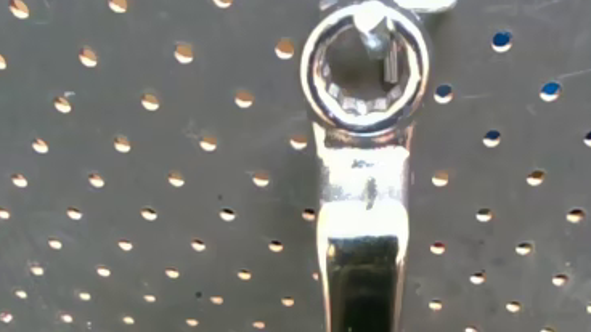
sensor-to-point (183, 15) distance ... 13.1 cm
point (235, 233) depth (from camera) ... 16.8 cm
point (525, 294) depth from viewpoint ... 16.1 cm
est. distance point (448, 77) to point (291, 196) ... 5.7 cm
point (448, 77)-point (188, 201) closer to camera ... point (448, 77)
